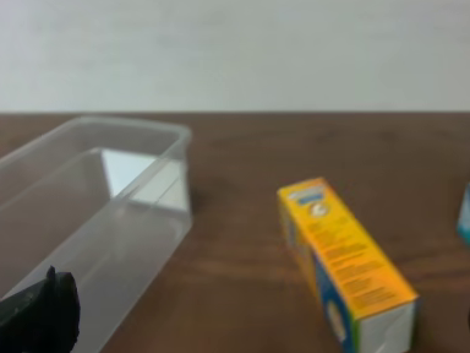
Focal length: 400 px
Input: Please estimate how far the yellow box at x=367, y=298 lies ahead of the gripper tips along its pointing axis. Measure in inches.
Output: 4.3
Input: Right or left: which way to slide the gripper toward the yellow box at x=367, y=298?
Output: right
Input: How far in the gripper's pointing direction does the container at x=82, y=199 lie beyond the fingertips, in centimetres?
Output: 26.6
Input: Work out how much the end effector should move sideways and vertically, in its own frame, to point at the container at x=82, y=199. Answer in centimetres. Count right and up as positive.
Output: -18.9, -12.4
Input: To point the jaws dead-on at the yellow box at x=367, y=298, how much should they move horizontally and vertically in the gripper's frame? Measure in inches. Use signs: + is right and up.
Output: 2.2, -4.0
